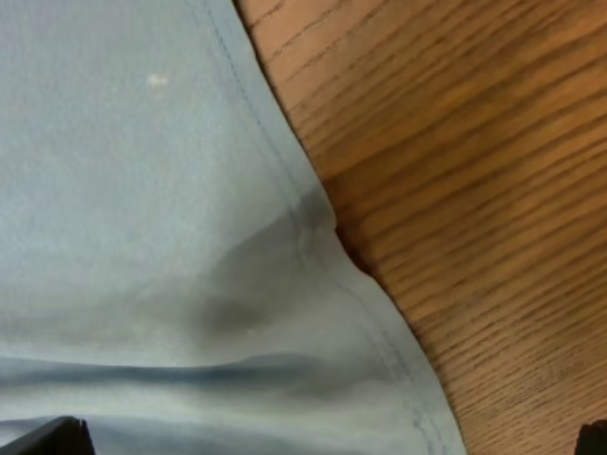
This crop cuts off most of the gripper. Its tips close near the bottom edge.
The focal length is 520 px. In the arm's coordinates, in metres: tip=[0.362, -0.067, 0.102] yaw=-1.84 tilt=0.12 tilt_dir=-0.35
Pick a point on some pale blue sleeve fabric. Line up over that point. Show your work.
Pale blue sleeve fabric: at (90, 269)
Where the gripper would land: (331, 259)
Error right in the picture: about -0.096 m
Error up in the picture: about -0.006 m
Picture right, in the arm's axes = (cos(yaw), sin(yaw)) = (cos(-1.84), sin(-1.84)) = (-0.266, -0.964)
Picture up, in the arm's axes = (-sin(yaw), cos(yaw)) = (0.964, -0.266)
Move = error right * picture right + error up * picture up = -0.096 * (-0.266, -0.964) + (-0.006) * (0.964, -0.266) = (0.020, 0.094) m
New position = tip + move = (0.362, -0.067) + (0.020, 0.094) = (0.382, 0.027) m
Length of the move = sqrt(0.020^2 + 0.094^2) = 0.096 m
Lined up already (within 0.02 m)? 0.096 >= 0.02, so no
